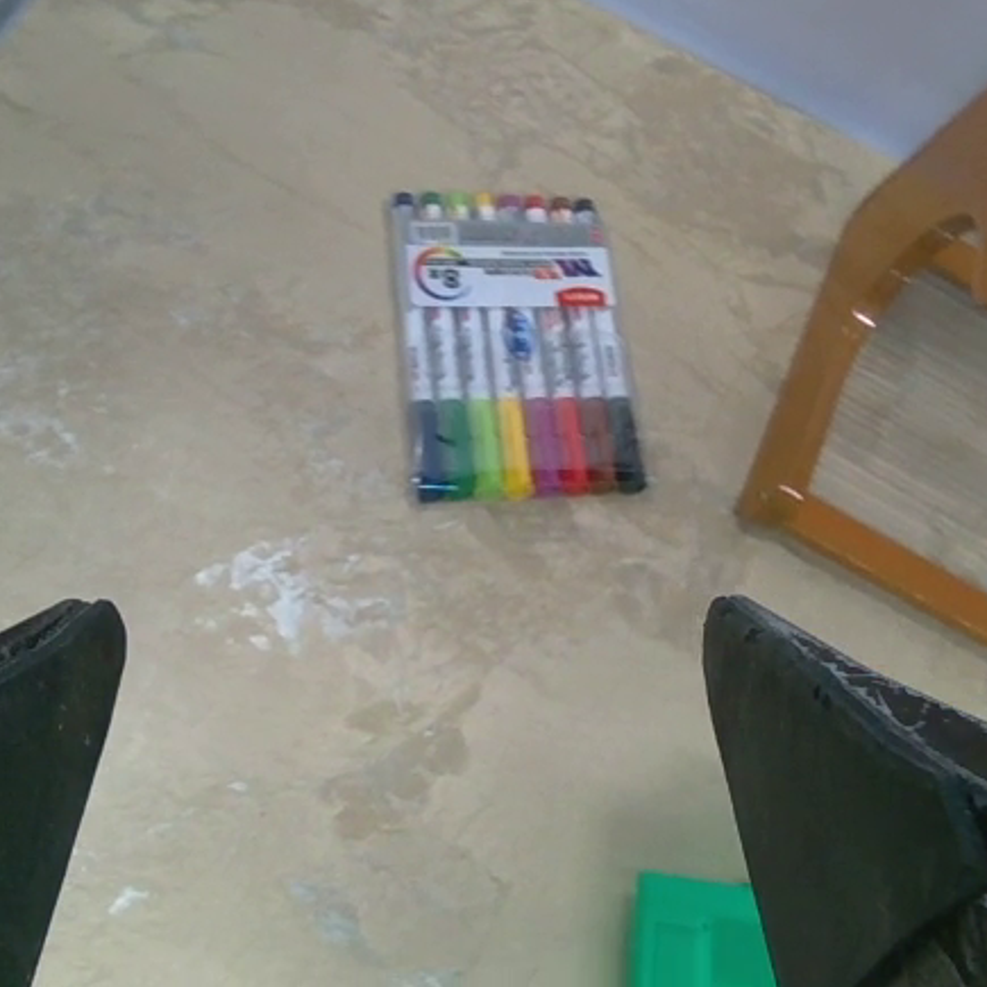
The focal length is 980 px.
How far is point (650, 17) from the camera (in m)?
0.505
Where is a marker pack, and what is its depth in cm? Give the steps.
Position in the image: (502, 255)
Opposite edges: (404, 352), (619, 332)
Size in pixels = sqrt((619 - 404)**2 + (352 - 332)**2) = 216 px
True size ~ 9.7 cm
Distance from the camera = focal length * true size / size in pixels = 980 * 9.7 / 216 = 44.0 cm
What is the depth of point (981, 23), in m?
0.442
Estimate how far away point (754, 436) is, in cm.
44.5
